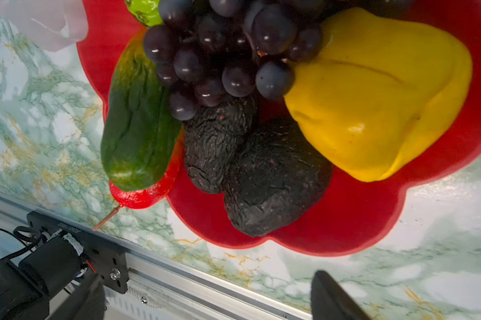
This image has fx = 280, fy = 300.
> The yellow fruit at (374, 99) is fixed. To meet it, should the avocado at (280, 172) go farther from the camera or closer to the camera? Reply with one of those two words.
closer
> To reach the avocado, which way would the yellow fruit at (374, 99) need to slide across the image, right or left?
left
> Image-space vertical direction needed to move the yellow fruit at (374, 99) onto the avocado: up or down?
down
